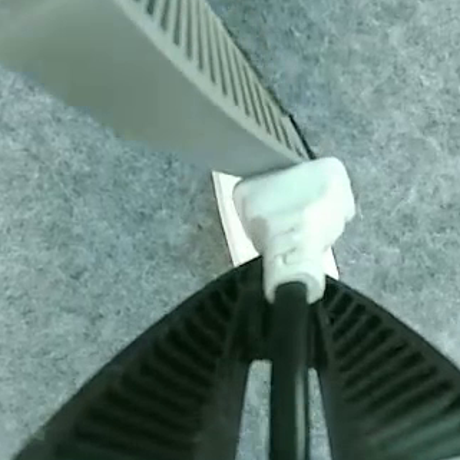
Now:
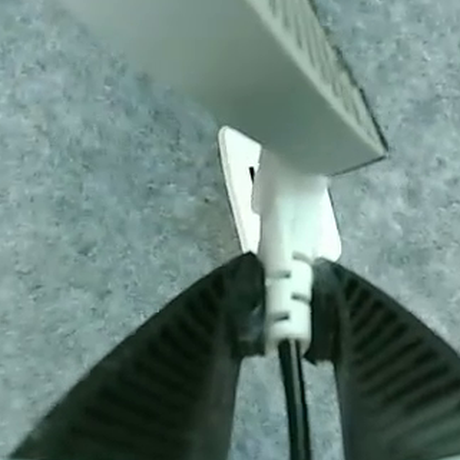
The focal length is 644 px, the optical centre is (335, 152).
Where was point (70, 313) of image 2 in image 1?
[63, 337]
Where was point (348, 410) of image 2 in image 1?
on the gripper
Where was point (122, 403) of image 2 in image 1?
on the gripper
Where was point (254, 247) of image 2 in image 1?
hidden
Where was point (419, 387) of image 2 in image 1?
on the gripper
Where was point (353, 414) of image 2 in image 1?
on the gripper
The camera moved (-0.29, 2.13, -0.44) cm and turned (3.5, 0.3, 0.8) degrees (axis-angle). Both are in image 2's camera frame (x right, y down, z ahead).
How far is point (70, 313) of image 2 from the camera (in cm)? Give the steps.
In image 1: (63, 337)
Lens distortion: small
Without the rotation = (63, 337) rotated by (-3.5, -0.3, -0.8) degrees = (56, 385)
Disparity in y = 385 - 313 = 72 px
Pixels from centre = 385 - 152 = 233 px
Depth = (focal length * move down - pixels from centre * move ahead) / disparity = (644 * 2.13 - 233 * (-0.44)) / 72 = (1371.72 - (-102.52)) / 72 = 1474.24 / 72 = 20.5 cm
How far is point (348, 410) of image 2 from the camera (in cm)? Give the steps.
In image 1: it moves with the camera, so can't triangulate
Depth ≈ 9.2 cm
